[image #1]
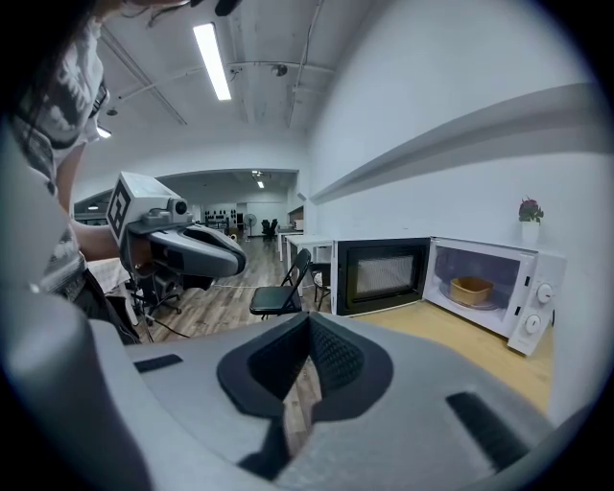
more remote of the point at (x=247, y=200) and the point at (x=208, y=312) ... point at (x=247, y=200)
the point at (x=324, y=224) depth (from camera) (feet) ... 8.4
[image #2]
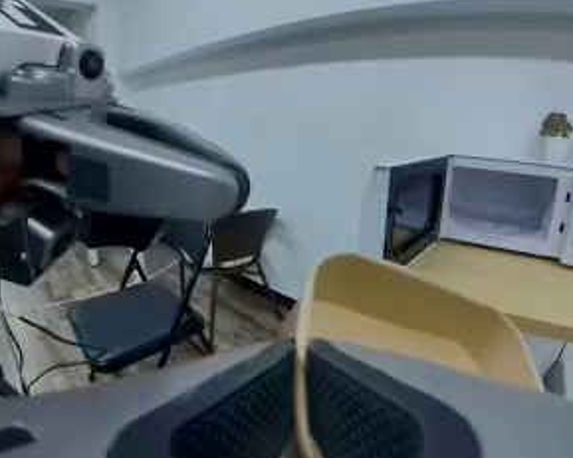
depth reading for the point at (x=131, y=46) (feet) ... 6.8
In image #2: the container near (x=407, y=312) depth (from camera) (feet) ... 0.6
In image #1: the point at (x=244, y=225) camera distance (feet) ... 14.8
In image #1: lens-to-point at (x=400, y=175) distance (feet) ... 2.9
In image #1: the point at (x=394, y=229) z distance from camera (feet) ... 3.3
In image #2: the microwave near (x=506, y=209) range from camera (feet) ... 2.8
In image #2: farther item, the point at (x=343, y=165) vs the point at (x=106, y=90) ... point at (x=343, y=165)
